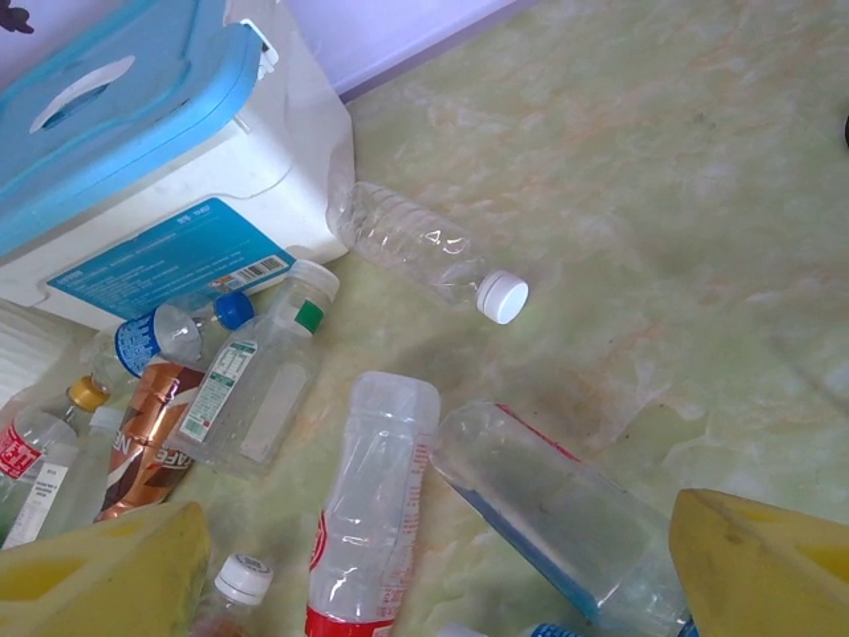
which direction does the slim bottle located at (x=390, y=231) need to go to line up with the gripper, right or left as seen in the picture?
A) left
B) right
=> B) right
Seen from the wrist camera, is moving the blue label located at (x=137, y=345) toward the slim bottle located at (x=390, y=231) a move to the right or to the left?
A) left
B) right
=> B) right
To get the slim bottle located at (x=390, y=231) to the blue label located at (x=137, y=345), which way does it have to go in the frame: down or up?
A) up
B) down
=> B) down
